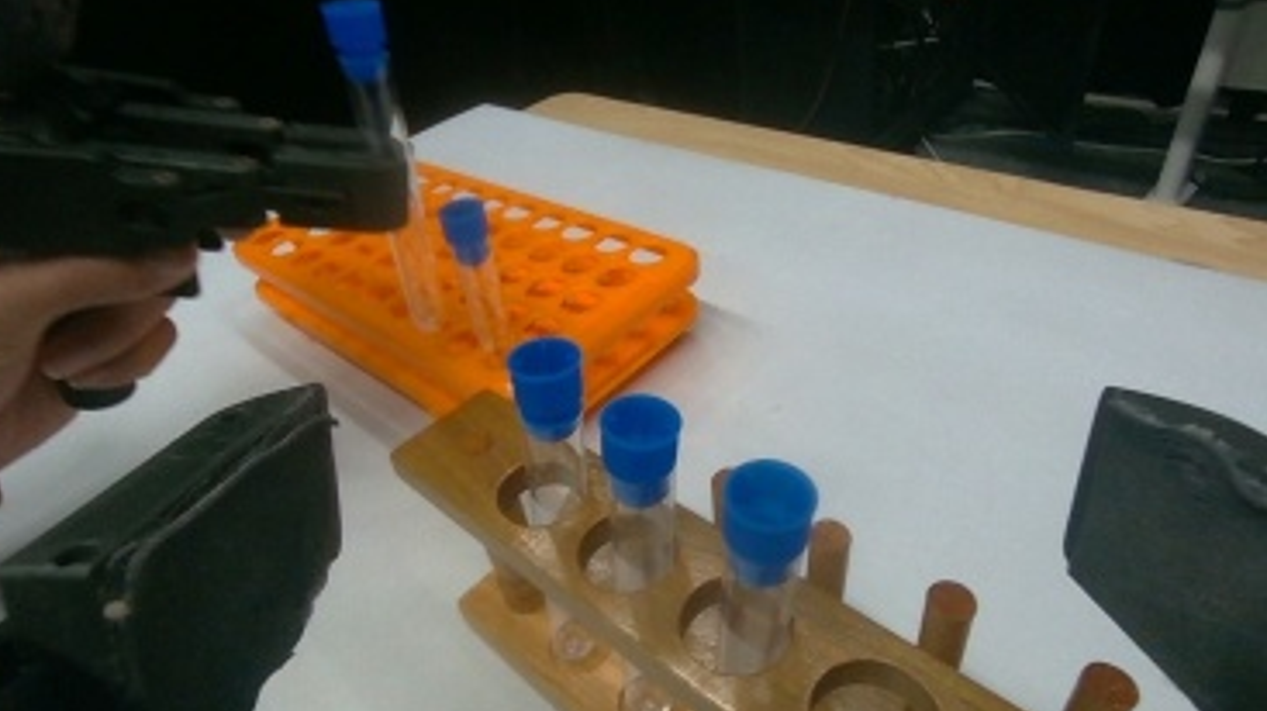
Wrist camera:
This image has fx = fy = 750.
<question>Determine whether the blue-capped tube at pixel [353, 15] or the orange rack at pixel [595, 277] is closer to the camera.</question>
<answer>The blue-capped tube.</answer>
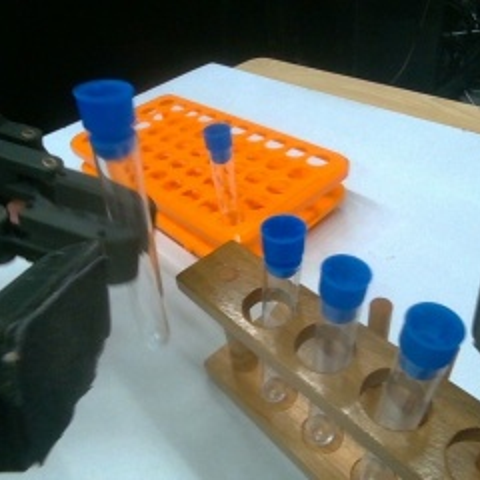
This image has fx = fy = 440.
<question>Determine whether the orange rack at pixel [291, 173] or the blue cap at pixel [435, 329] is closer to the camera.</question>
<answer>The blue cap.</answer>
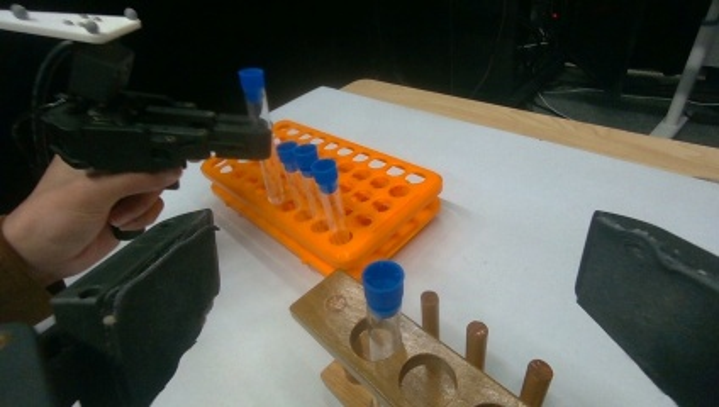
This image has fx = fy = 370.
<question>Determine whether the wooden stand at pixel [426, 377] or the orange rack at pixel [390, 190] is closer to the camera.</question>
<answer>The wooden stand.</answer>
